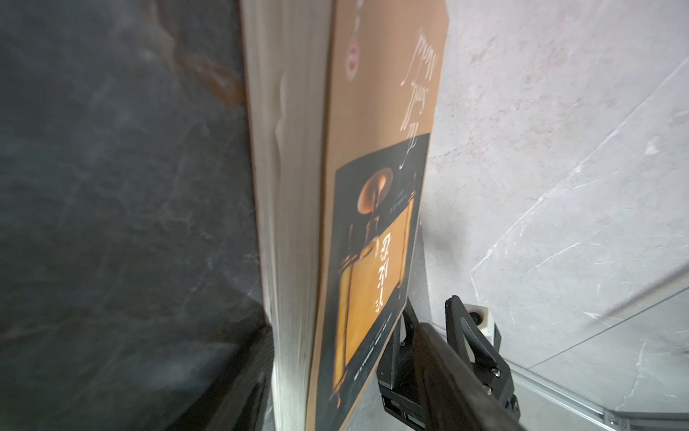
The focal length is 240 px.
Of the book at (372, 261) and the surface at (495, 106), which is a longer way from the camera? surface at (495, 106)
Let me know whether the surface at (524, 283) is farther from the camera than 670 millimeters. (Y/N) N
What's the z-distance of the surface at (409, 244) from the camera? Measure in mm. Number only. 189
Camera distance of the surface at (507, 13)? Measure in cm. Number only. 14.0
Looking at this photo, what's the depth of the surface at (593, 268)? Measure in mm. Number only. 250
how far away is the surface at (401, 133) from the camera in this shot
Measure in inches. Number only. 4.5
